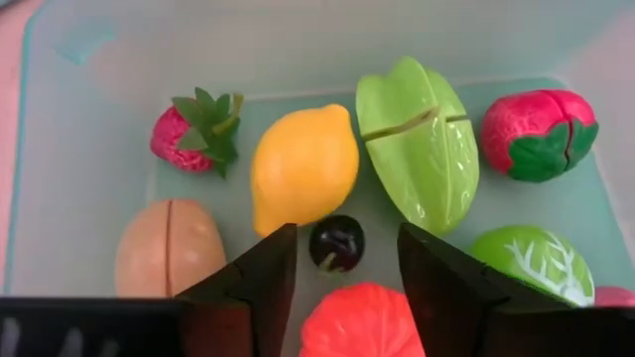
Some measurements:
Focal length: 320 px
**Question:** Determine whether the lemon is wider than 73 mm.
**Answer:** no

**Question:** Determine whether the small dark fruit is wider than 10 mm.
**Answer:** yes

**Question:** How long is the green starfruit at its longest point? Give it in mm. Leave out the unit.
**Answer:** 70

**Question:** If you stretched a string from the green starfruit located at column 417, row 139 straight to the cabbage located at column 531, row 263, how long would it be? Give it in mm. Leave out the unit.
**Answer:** 61

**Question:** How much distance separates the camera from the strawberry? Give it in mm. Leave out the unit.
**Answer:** 132

